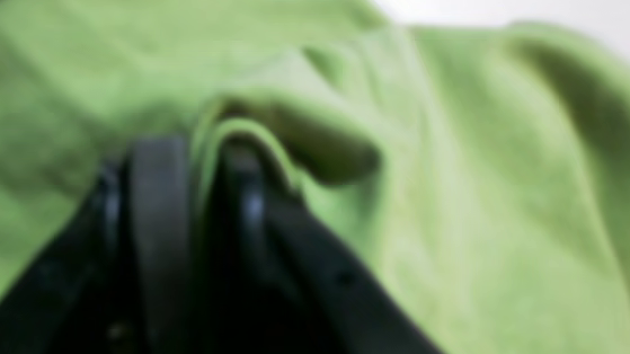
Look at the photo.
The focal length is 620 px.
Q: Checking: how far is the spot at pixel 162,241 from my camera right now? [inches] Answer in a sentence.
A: Measured from the camera, the spot at pixel 162,241 is 3.7 inches away.
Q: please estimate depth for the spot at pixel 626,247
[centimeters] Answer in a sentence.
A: The spot at pixel 626,247 appears at a camera distance of 19.2 centimeters.
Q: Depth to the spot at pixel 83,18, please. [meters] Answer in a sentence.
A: The camera sees the spot at pixel 83,18 at a depth of 0.162 meters.
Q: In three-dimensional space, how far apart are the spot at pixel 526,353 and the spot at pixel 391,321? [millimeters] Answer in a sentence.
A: The vector from the spot at pixel 526,353 to the spot at pixel 391,321 has a length of 111 millimeters.
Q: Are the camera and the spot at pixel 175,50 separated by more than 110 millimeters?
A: Yes.
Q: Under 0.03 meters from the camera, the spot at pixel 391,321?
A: No.
